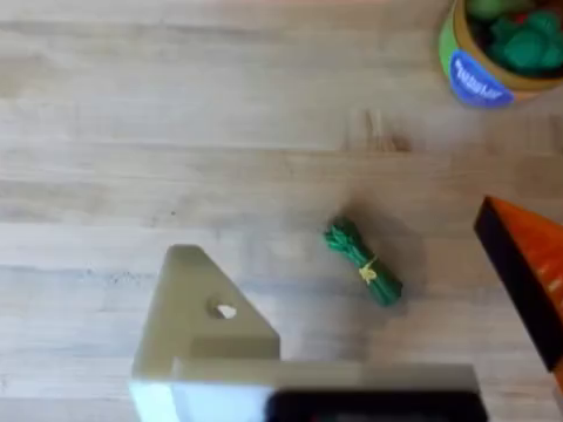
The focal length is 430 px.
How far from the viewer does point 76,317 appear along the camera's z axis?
444mm

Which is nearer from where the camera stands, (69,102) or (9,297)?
(9,297)

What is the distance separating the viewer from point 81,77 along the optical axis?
491mm

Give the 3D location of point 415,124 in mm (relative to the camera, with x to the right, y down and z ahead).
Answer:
(150, -96, 480)

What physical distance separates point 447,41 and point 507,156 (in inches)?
5.56

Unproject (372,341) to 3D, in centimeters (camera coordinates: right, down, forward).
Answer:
(9.3, 13.4, 43.9)

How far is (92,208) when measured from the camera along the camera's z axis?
0.462 meters

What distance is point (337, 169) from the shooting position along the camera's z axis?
470mm

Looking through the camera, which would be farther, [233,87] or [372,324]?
[233,87]

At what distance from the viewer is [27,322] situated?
44.3cm

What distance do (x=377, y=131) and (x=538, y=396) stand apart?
1.041 ft

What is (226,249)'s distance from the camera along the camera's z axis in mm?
455

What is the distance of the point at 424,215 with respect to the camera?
0.461 m

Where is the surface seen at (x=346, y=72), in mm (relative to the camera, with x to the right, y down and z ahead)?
(75, -159, 493)

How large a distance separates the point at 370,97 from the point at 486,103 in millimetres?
122

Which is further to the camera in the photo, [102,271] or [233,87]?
[233,87]

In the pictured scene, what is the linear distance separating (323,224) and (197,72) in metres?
0.227

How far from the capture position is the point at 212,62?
49.5cm

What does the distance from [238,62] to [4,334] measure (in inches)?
15.30

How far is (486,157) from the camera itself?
47.2 centimetres

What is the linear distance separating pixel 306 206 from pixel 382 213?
82 mm
